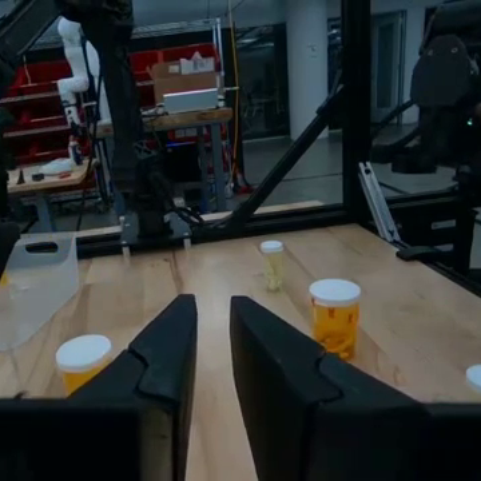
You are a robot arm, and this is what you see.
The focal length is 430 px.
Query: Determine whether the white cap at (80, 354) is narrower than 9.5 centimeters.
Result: Yes
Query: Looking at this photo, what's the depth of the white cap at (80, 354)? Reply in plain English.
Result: Looks like 34.6 centimeters.
